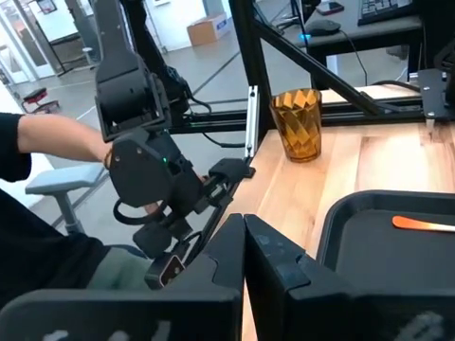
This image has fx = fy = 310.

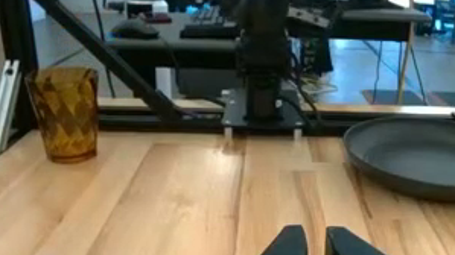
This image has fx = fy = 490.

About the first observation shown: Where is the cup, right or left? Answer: Right
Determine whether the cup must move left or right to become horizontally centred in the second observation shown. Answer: Right
